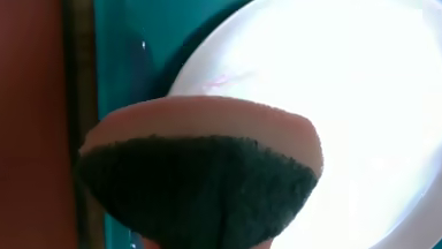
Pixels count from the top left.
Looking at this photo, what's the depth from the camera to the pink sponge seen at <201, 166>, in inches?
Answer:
About 3.2 inches
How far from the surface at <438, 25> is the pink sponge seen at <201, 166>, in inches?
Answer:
About 7.3 inches
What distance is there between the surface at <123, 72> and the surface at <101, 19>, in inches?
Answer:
About 1.1 inches
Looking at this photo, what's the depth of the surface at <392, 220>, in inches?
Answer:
About 9.5 inches
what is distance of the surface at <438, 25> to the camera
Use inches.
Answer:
About 8.2 inches
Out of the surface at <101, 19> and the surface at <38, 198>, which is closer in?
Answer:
The surface at <101, 19>
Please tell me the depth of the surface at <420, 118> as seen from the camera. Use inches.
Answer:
About 8.8 inches
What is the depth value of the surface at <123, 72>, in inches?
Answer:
About 7.8 inches
